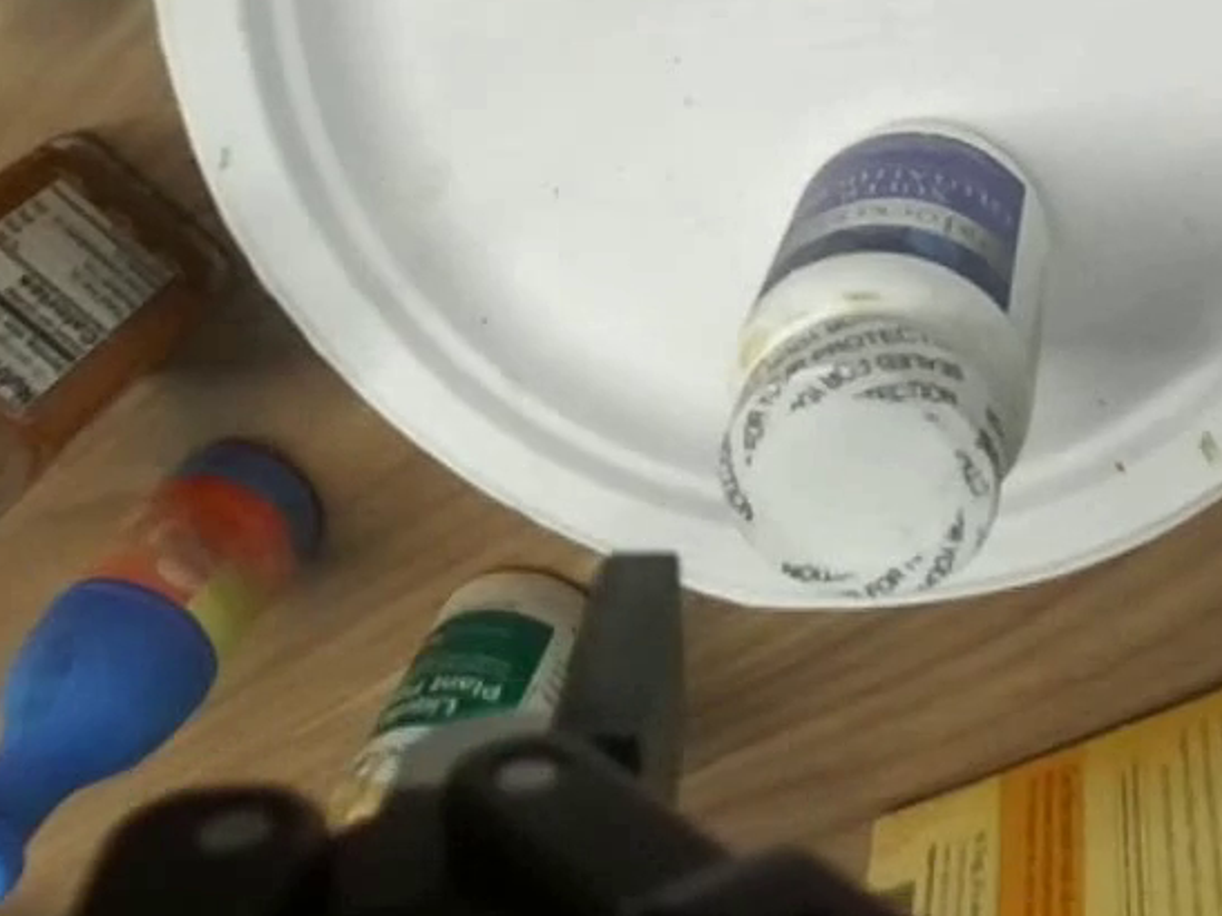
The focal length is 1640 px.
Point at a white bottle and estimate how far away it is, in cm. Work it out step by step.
Position in the image: (883, 407)
Edges: (743, 335), (1034, 385)
Apparent size = sqrt((1034 - 743)^2 + (385 - 335)^2) = 295 px
Physical size: about 4.3 cm
Distance from the camera = focal length * physical size / apparent size = 1640 * 4.3 / 295 = 23.9 cm
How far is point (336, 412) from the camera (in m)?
0.343
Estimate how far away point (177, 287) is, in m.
0.313
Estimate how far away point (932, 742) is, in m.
0.364
